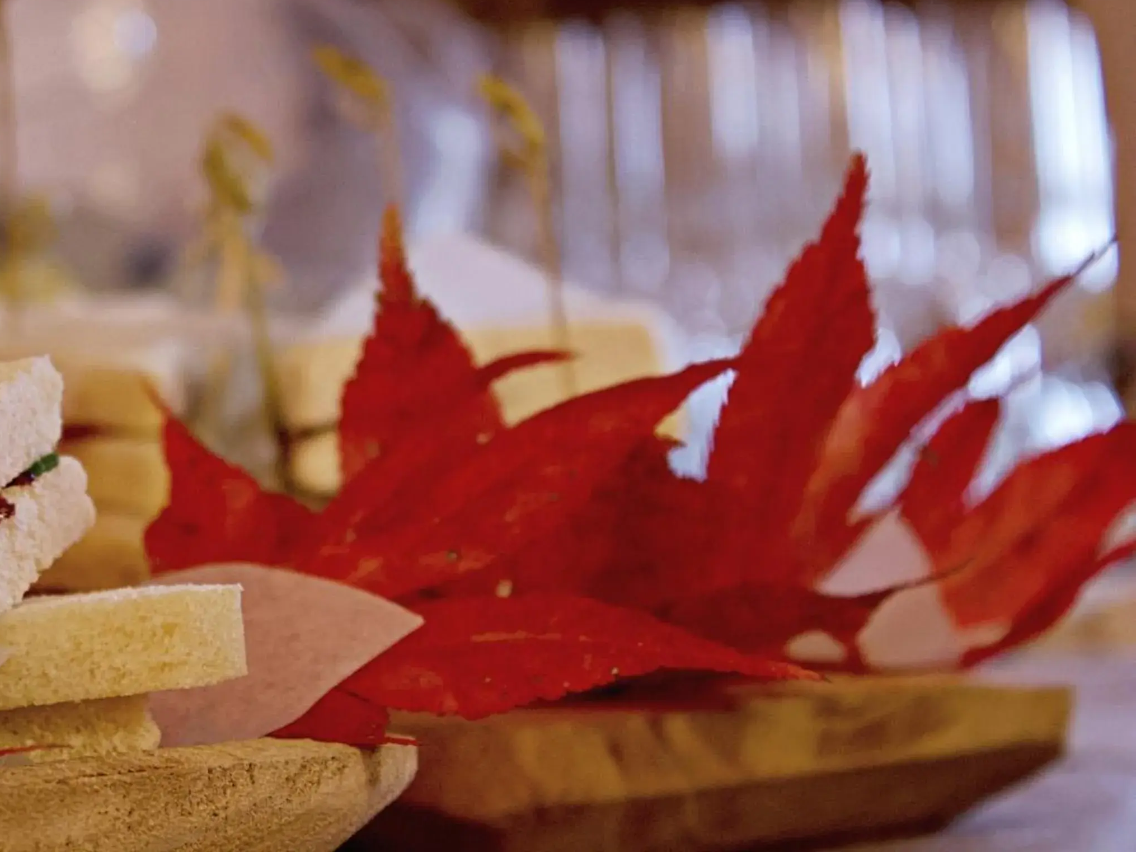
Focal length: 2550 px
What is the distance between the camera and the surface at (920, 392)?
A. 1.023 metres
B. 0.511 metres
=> B. 0.511 metres
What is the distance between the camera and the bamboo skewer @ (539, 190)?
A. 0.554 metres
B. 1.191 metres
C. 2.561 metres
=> A. 0.554 metres
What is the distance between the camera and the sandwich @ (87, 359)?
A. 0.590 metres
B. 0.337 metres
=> A. 0.590 metres
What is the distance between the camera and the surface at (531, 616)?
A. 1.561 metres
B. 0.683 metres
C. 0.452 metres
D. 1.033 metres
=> C. 0.452 metres
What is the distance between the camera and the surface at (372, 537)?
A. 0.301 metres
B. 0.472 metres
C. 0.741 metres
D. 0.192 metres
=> B. 0.472 metres
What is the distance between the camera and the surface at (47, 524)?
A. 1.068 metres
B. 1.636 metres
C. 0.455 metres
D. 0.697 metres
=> C. 0.455 metres
